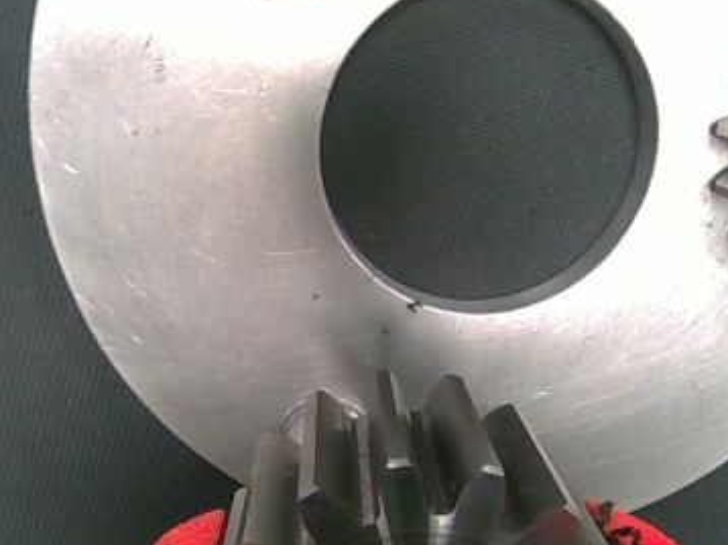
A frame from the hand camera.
The photo places pixel (x=316, y=515) at a depth of 7.4 cm.
The camera is separated from pixel (x=468, y=375) by 12.8 cm.
From the viewpoint of this photo, pixel (x=125, y=401) is 13.4 cm away.
The estimated distance from pixel (x=125, y=401) to pixel (x=102, y=434) is 0.8 cm.
The distance between the camera and pixel (x=704, y=304) comes out to 12.7 cm.
